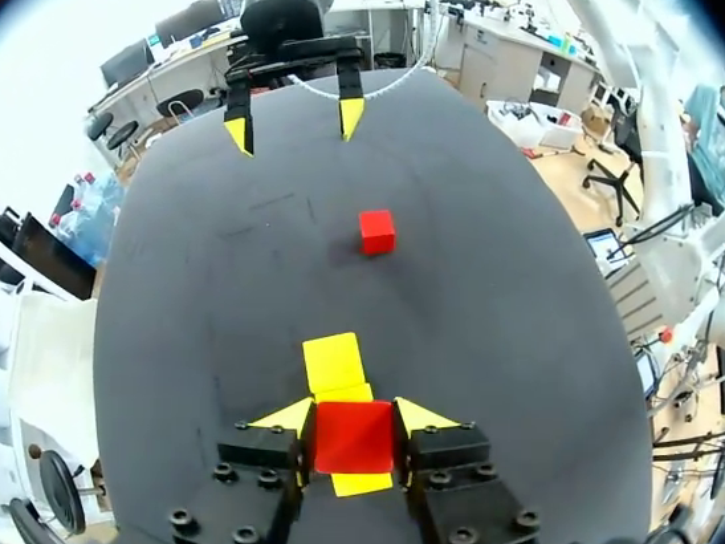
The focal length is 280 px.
The camera is separated from the red cube near 354,434 by 96 mm.
The camera is separated from the point at 179,191 by 357 mm.
The camera is separated from the point at 318,411 by 102 mm.
The camera is separated from the point at 282,335 by 245 mm.
